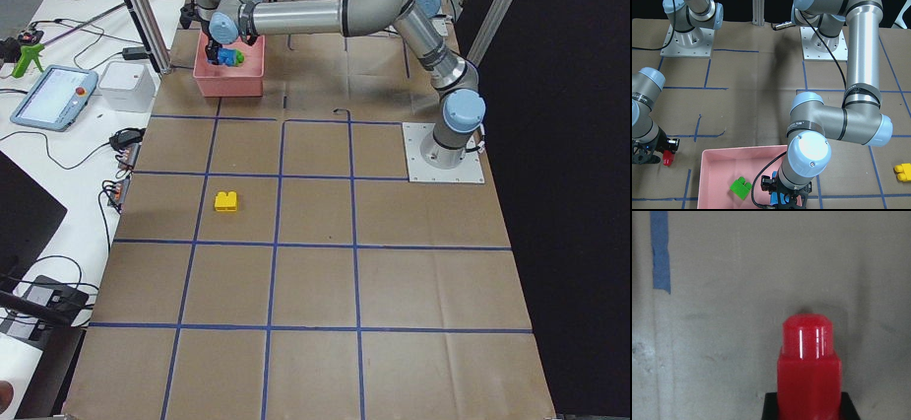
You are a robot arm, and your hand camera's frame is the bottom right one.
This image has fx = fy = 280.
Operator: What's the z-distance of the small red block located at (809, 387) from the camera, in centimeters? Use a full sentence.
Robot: From the viewpoint of this photo, the small red block located at (809, 387) is 13.4 cm away.
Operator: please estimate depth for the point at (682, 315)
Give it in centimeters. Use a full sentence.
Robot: Seen from the camera, the point at (682, 315) lies at a depth of 16.3 cm.
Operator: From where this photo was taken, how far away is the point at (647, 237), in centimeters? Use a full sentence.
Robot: The distance between the lens and the point at (647, 237) is 15.8 cm.
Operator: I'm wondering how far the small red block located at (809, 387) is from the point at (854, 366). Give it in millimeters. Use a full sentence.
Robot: The estimated distance from the small red block located at (809, 387) to the point at (854, 366) is 41 mm.
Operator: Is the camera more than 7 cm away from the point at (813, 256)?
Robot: yes
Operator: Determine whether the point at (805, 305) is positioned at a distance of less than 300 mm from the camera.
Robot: yes
